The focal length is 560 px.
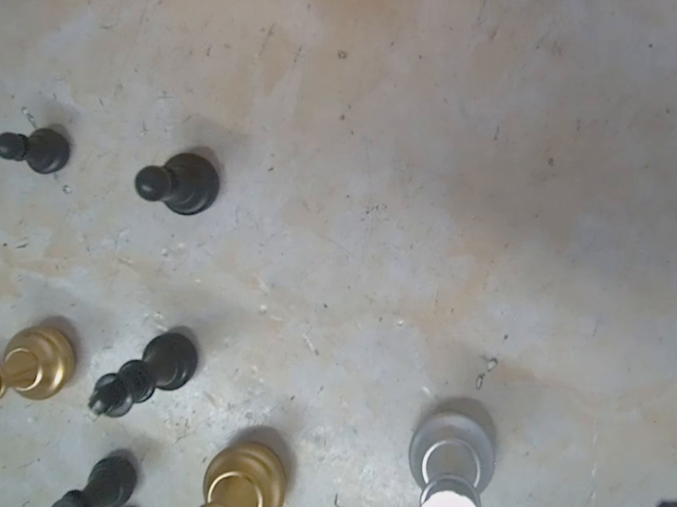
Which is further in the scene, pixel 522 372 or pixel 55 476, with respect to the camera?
pixel 55 476

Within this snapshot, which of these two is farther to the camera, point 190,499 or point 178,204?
point 190,499

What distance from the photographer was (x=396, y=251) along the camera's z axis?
19.9 cm

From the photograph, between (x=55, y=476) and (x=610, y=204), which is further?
(x=55, y=476)

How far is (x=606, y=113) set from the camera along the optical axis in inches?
6.98

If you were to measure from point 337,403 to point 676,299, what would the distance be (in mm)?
124

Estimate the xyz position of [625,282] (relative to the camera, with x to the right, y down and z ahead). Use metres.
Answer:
(0.099, 0.009, 0.184)

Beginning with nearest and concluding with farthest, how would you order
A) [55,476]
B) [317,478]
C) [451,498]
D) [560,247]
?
[451,498], [560,247], [317,478], [55,476]

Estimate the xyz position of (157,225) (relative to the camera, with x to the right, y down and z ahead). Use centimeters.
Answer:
(-6.5, -1.1, 21.6)

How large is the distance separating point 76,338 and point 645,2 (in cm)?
23.5

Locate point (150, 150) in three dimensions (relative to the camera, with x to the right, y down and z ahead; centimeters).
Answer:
(-6.8, -3.6, 21.3)

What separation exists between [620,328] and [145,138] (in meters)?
0.181

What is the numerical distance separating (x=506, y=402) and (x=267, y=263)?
3.83 inches

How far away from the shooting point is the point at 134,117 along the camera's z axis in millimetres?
213

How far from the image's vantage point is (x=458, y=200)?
19.2cm

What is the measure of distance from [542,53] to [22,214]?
20.0 centimetres

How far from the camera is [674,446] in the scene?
0.616 feet

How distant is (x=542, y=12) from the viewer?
0.581 feet

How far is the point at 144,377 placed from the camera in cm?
19.7

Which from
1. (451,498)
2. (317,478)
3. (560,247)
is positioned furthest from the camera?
(317,478)

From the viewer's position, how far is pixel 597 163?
0.180 meters

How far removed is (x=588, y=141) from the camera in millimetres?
180

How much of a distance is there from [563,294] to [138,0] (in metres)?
0.182
